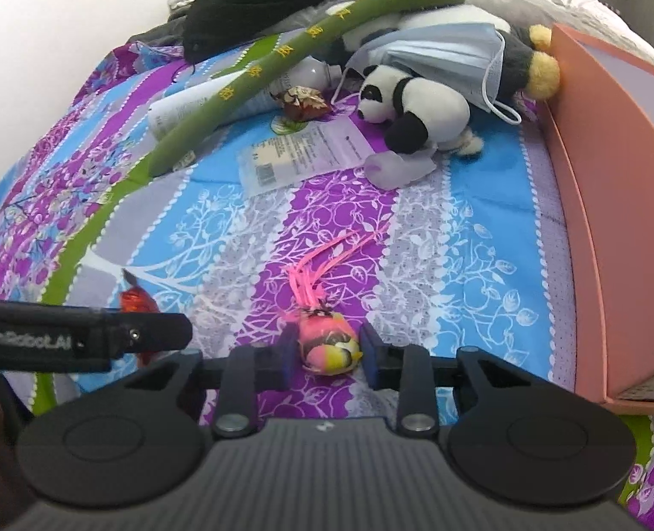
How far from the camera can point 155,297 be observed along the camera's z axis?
20.9 centimetres

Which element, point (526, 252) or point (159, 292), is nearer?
point (526, 252)

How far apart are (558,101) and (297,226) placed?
0.270 meters

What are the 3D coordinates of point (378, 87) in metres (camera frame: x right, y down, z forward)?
(0.046, -0.158, 0.247)

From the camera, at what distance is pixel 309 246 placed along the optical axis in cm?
21.7

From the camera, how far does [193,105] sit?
301 millimetres

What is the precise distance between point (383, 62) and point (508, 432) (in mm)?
302

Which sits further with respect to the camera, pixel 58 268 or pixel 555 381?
pixel 58 268

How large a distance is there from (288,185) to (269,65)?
0.138 meters

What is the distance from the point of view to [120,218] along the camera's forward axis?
0.851ft

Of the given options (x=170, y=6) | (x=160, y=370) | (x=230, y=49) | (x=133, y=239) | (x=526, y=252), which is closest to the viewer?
(x=160, y=370)

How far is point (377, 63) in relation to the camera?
10.16 inches

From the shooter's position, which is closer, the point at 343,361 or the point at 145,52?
the point at 343,361

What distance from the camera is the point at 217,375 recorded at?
0.086 metres

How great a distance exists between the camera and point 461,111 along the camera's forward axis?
21.7cm

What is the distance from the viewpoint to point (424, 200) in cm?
22.2

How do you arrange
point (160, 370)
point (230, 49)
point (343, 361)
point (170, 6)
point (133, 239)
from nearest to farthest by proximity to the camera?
point (160, 370) → point (343, 361) → point (133, 239) → point (230, 49) → point (170, 6)

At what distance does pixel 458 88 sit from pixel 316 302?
8.42 inches

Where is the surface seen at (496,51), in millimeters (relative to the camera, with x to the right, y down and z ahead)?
(140, -175, 189)

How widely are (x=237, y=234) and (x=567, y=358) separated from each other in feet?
0.793

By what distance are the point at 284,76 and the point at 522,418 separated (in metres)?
0.343

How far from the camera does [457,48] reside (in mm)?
208

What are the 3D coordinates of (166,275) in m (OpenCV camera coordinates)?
(-0.122, 0.008, 0.220)
